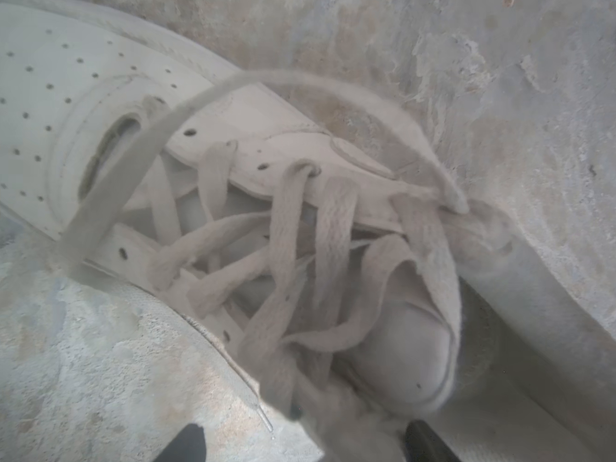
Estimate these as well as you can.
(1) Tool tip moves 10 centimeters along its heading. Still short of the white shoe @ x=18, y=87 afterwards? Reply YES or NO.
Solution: NO
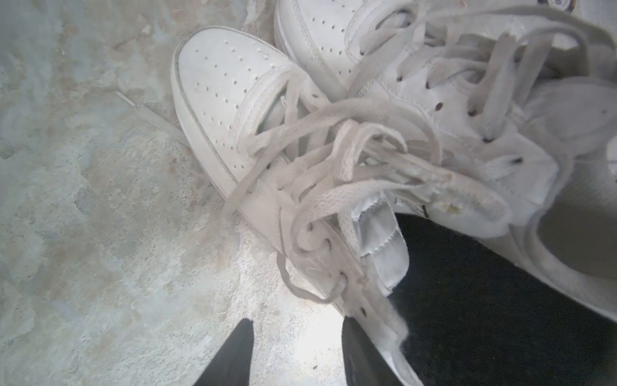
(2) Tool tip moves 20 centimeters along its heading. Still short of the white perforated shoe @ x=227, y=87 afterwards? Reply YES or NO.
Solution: NO
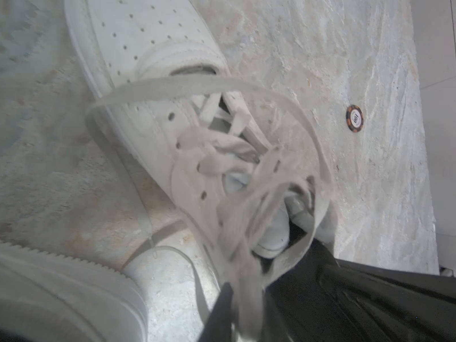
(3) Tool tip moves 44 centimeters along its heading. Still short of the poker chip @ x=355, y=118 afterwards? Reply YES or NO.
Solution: NO
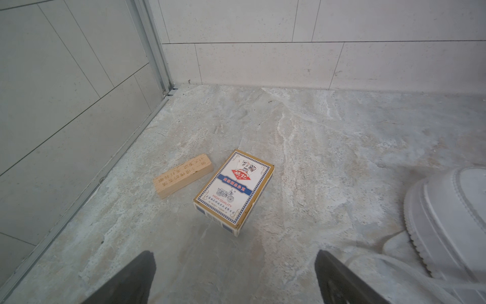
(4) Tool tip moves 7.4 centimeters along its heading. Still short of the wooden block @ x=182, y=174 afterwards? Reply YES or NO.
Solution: YES
